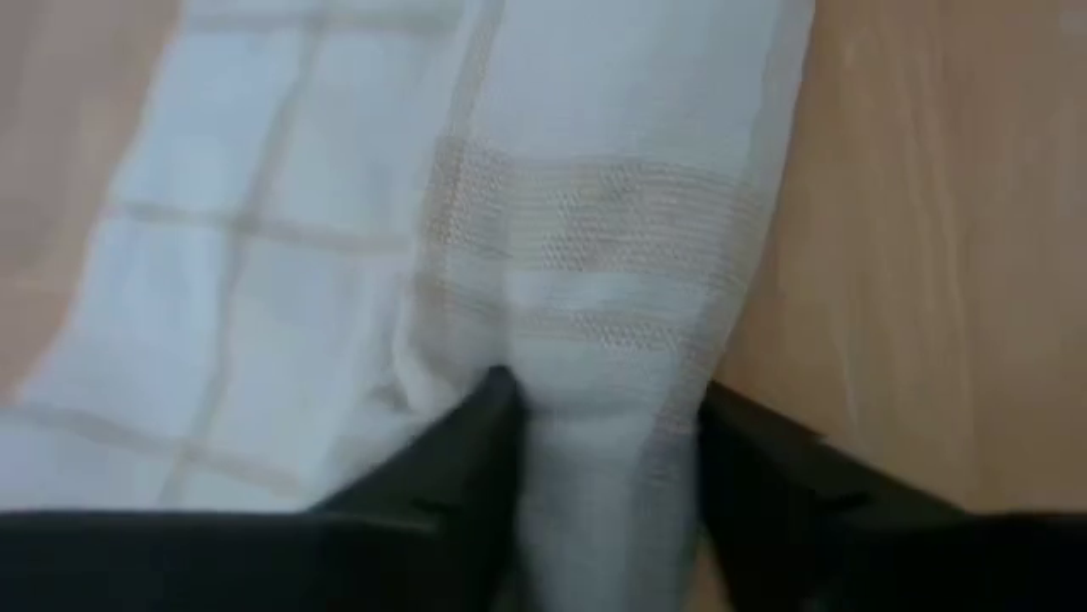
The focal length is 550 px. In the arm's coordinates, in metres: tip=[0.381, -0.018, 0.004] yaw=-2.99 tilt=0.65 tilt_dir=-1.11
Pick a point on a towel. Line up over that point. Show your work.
Towel: pixel (508, 255)
Where the gripper would land: (598, 408)
Offset right in the image ~ -0.017 m
Offset up in the image ~ 0.031 m
Image right, in the arm's axes = (cos(yaw), sin(yaw)) = (cos(-2.99), sin(-2.99)) = (-0.989, -0.151)
Image up, in the arm's axes = (-sin(yaw), cos(yaw)) = (0.151, -0.989)
Move = offset right * image right + offset up * image up = -0.017 * (-0.989, -0.151) + 0.031 * (0.151, -0.989) = (0.021, -0.028) m
New position = tip + move = (0.381, -0.018) + (0.021, -0.028) = (0.402, -0.046) m
Length of the move = sqrt(0.021**2 + (-0.028)**2) = 0.035 m
Already lined up (within 0.02 m)? 0.035 >= 0.02, so no
